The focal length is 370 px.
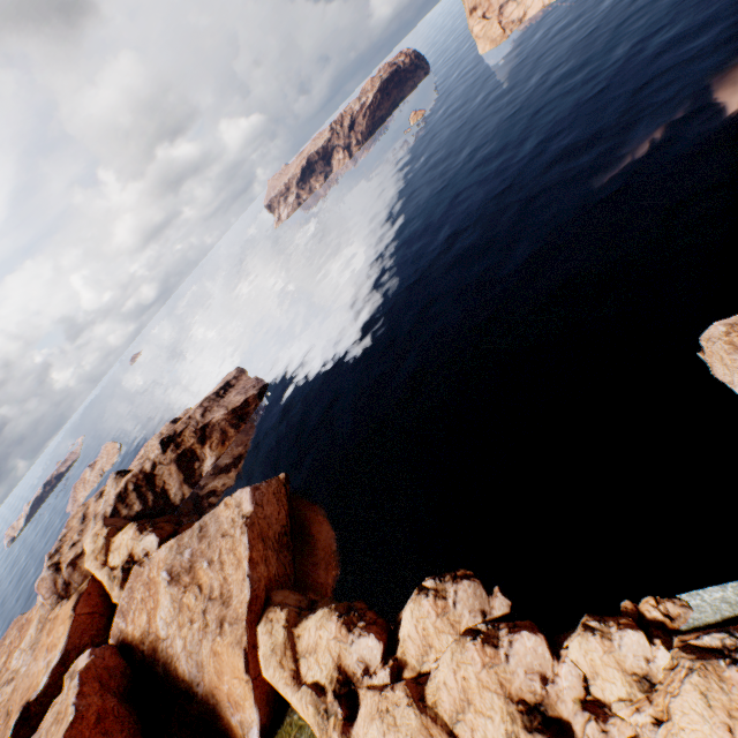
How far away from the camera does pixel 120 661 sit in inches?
1695

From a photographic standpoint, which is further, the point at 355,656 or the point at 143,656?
the point at 143,656

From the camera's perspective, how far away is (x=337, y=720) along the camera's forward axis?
24.6m

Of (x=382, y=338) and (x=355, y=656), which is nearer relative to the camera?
(x=355, y=656)

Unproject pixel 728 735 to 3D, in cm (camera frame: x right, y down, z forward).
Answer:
(1356, 1382, 1393)

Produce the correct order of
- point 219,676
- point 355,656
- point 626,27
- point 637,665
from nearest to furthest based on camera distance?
1. point 637,665
2. point 355,656
3. point 219,676
4. point 626,27

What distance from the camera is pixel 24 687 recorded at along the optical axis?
162 feet

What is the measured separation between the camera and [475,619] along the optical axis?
2558cm

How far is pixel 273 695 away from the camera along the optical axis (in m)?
31.0

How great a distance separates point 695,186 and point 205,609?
63431 millimetres

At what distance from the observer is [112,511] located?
68062 millimetres

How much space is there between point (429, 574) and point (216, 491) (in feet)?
152

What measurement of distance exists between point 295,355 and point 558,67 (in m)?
76.7

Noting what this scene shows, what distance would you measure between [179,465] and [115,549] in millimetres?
16025

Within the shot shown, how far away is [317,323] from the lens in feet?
256

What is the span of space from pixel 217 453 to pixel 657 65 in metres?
92.2

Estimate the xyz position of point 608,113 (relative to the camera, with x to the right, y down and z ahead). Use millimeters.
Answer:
(33455, -35713, 51594)

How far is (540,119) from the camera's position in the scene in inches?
2537

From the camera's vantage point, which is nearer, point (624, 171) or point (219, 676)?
point (219, 676)

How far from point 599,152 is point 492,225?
49.0 feet

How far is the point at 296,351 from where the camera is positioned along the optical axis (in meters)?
76.7

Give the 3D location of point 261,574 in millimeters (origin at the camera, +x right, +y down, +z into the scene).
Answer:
(-10455, 19959, 35781)

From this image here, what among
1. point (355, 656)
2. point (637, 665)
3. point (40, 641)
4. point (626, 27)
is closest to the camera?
point (637, 665)
